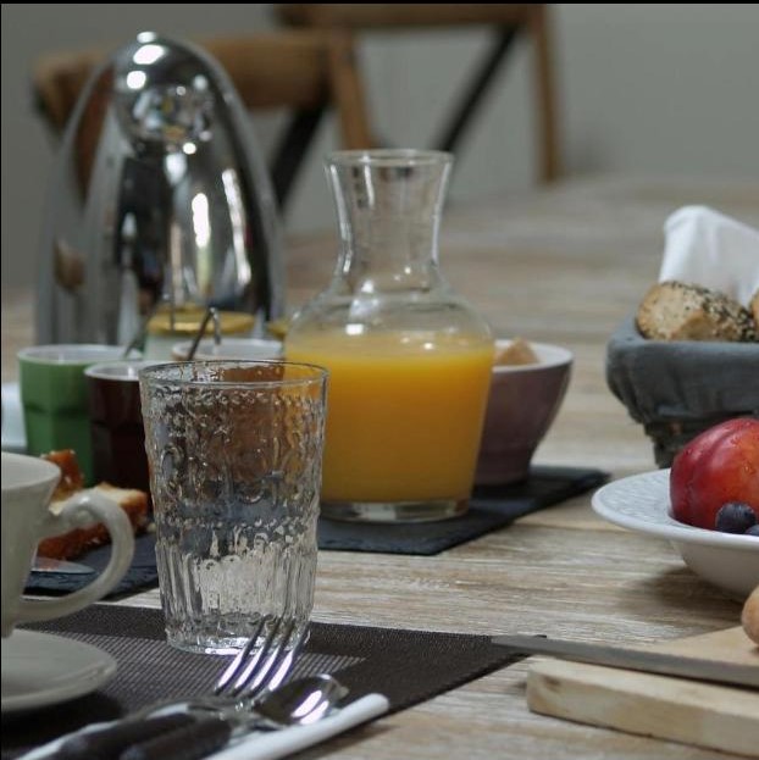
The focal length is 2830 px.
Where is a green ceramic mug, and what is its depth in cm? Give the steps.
Pixel: (60, 398)
Endpoints: (61, 344), (84, 481)
Apparent size = √((84 − 61)² + (481 − 344)²) = 139 px
Actual size ≈ 7.9 cm
Distance = focal length × actual size ÷ apparent size = 2830 × 7.9 ÷ 139 = 160.8 cm
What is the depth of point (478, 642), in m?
1.283
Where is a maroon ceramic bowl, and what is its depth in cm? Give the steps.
Pixel: (520, 412)
Endpoints: (488, 484), (550, 345)
Apparent size = √((550 − 488)² + (484 − 345)²) = 152 px
Actual size ≈ 8.8 cm
Distance = focal length × actual size ÷ apparent size = 2830 × 8.8 ÷ 152 = 163.8 cm
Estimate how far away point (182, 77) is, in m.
1.757
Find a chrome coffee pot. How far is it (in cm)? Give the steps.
Pixel: (156, 201)
Endpoints: (125, 343), (186, 43)
Apparent size = √((186 − 125)² + (343 − 43)²) = 306 px
Actual size ≈ 19.5 cm
Distance = focal length × actual size ÷ apparent size = 2830 × 19.5 ÷ 306 = 180.3 cm
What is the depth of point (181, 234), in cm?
178.8
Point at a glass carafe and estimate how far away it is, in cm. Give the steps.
Pixel: (394, 348)
Endpoints: (383, 150), (405, 520)
Apparent size = √((405 − 383)² + (520 − 150)²) = 371 px
Actual size ≈ 20.2 cm
Distance = focal length × actual size ÷ apparent size = 2830 × 20.2 ÷ 371 = 154.1 cm
